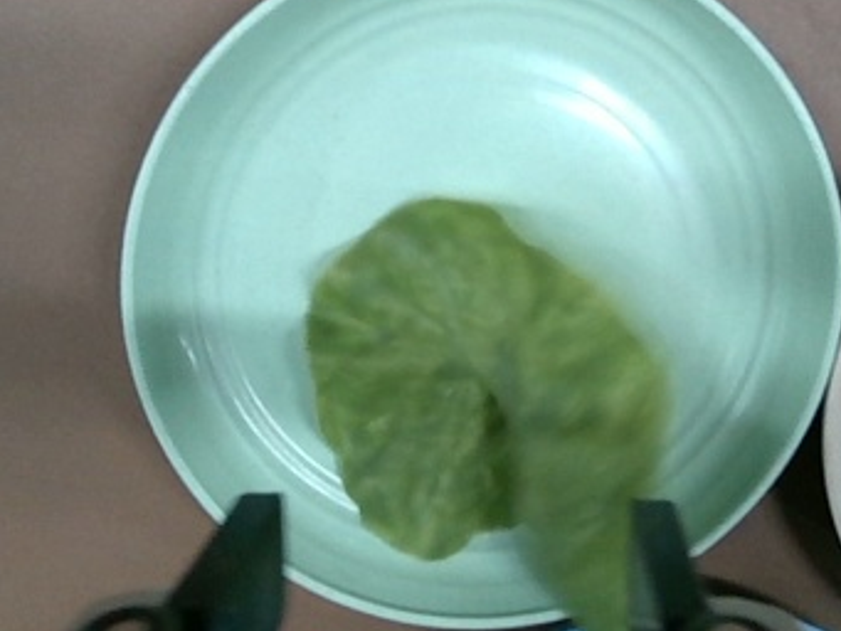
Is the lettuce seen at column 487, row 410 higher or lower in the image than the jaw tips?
higher
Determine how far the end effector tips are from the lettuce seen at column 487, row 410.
around 10.8 cm
